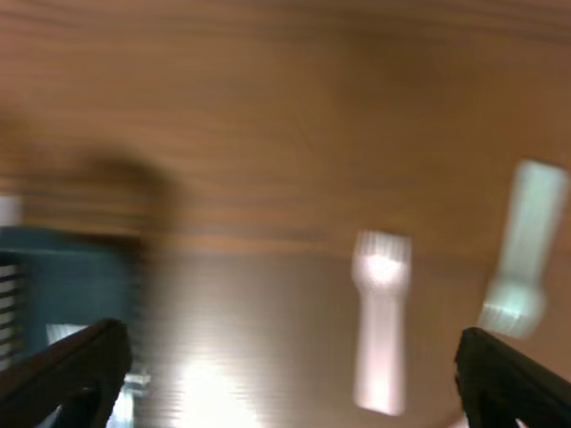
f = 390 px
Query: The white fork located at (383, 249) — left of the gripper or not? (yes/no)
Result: no
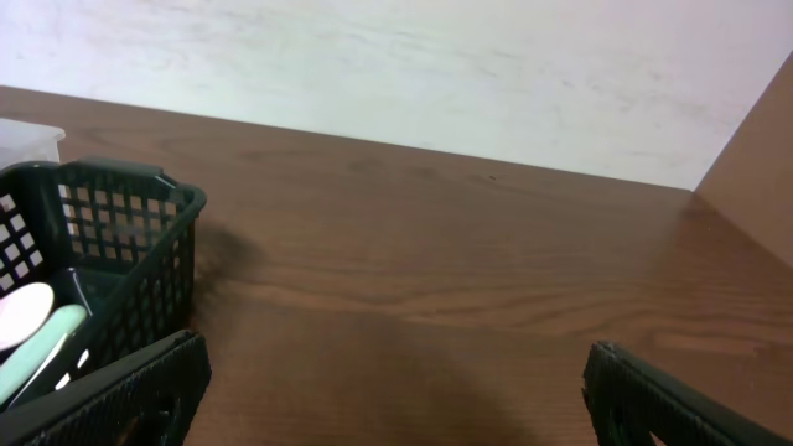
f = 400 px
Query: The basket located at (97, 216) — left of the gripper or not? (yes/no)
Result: yes
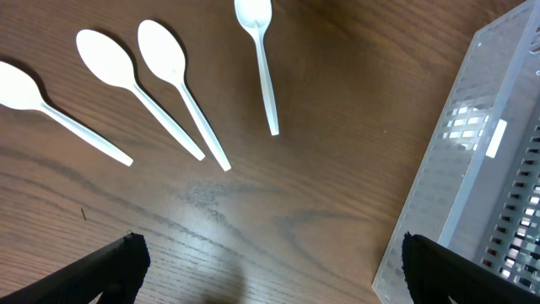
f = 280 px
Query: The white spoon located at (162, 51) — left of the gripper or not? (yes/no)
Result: yes
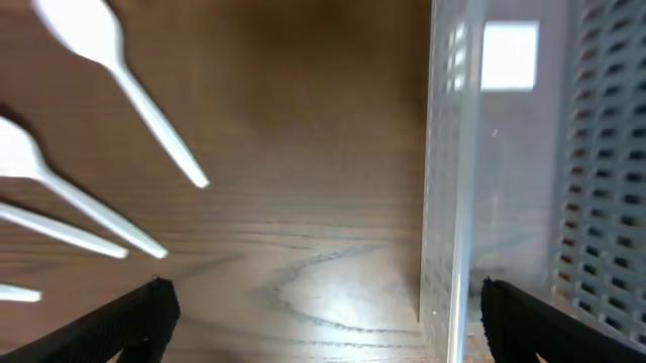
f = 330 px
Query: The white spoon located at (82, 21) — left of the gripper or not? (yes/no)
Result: yes
